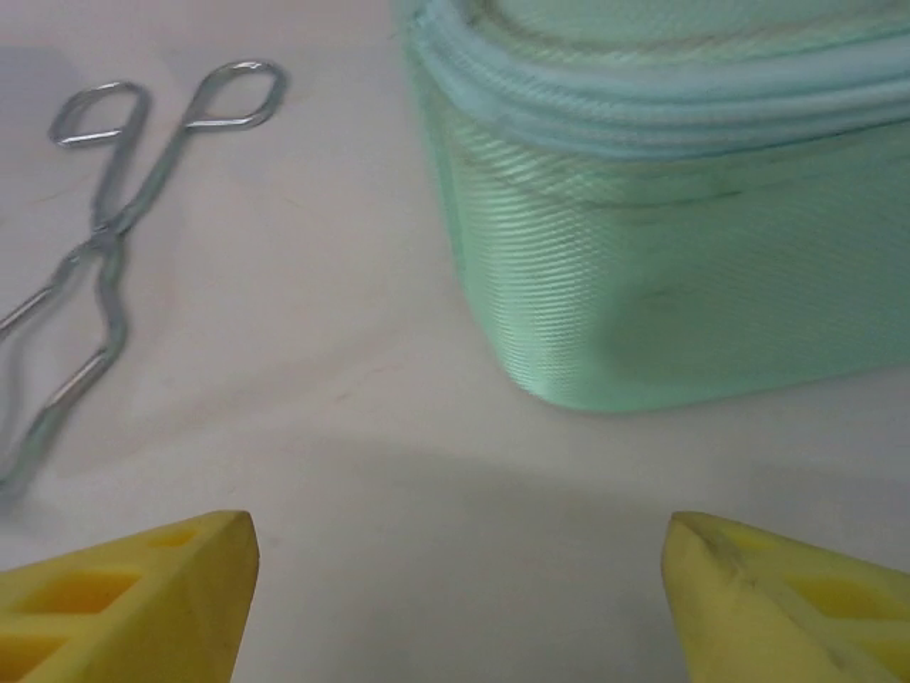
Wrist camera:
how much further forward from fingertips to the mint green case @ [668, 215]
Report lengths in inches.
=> The mint green case @ [668, 215] is 0.6 in ahead.
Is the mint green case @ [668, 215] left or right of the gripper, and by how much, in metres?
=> 0.031 m to the right, approximately.
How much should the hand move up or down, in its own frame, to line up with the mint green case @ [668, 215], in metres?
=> The gripper's vertical error to the mint green case @ [668, 215], expressed in its own frame, is 0.052 m up.
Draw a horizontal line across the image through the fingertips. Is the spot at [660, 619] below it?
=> Yes.
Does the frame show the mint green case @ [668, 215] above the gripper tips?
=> Yes.
